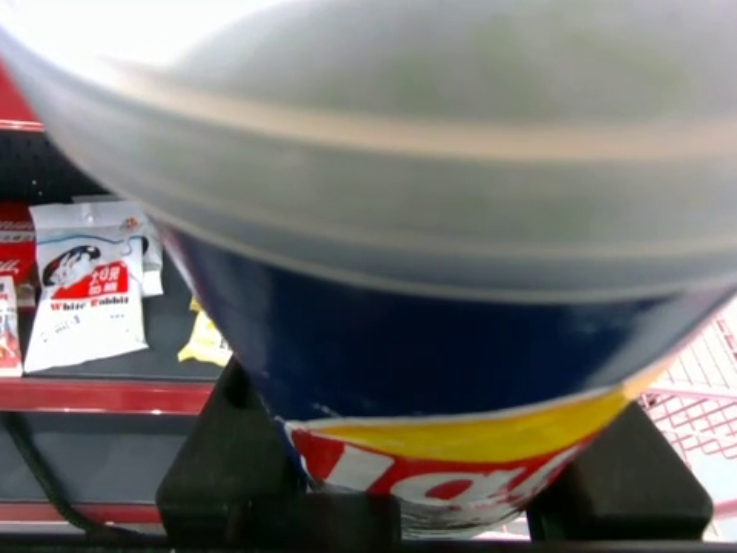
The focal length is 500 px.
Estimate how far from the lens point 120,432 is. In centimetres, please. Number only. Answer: 93.6
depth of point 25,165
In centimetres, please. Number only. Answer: 69.1
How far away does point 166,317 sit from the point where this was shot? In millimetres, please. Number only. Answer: 640
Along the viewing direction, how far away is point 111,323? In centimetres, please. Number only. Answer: 60.3
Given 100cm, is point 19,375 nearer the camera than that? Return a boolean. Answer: true
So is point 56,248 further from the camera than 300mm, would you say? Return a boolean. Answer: true
